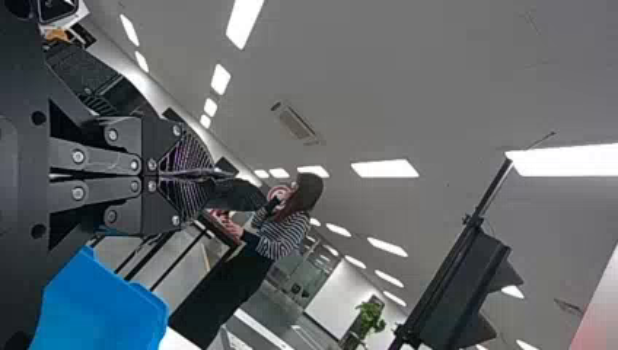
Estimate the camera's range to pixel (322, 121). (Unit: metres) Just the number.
4.04
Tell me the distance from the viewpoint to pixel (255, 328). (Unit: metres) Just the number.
4.67
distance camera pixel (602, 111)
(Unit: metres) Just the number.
1.81
